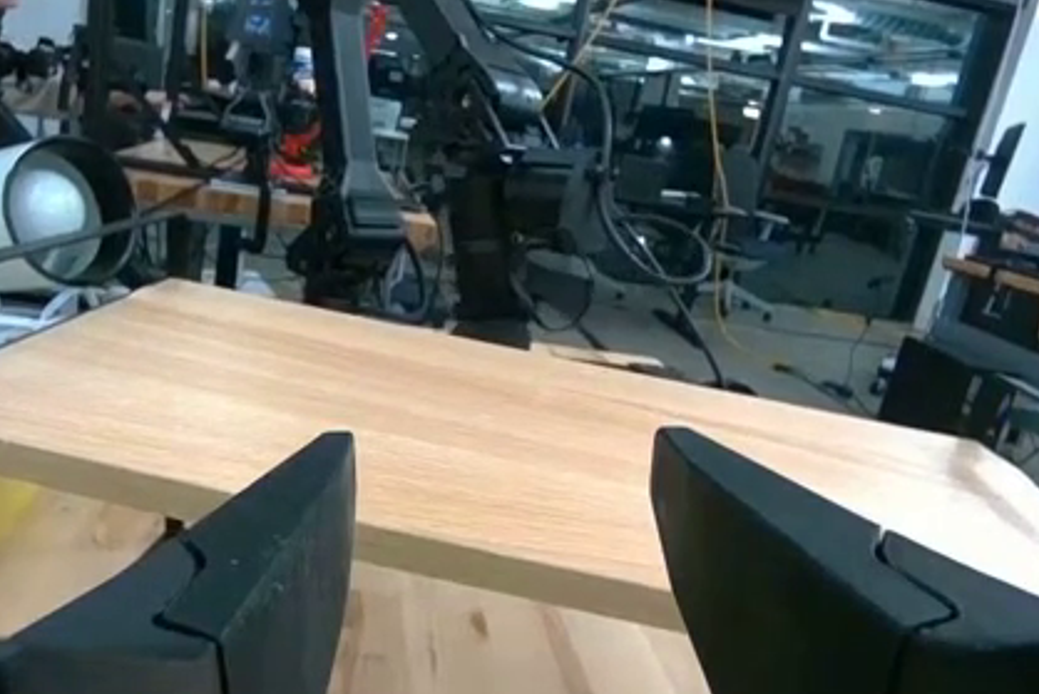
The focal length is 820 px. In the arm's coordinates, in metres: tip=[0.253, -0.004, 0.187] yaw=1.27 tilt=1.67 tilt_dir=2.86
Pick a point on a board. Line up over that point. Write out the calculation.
Board: pixel (476, 456)
Spot straight below the gripper: below the image
Error right in the image ≈ 0.008 m
Error up in the image ≈ 0.152 m
Image right, in the arm's axes = (cos(yaw), sin(yaw)) = (cos(1.27), sin(1.27)) = (0.296, 0.955)
Image up, in the arm's axes = (-sin(yaw), cos(yaw)) = (-0.955, 0.296)
Move = error right × image right + error up × image up = 0.008 × (0.296, 0.955) + 0.152 × (-0.955, 0.296) = (-0.143, 0.053) m
New position = tip + move = (0.253, -0.004) + (-0.143, 0.053) = (0.110, 0.049) m
Length of the move = √((-0.143)² + 0.053²) = 0.153 m
Lined up to begin with (within 0.02 m)? 0.153 ≥ 0.02, so no
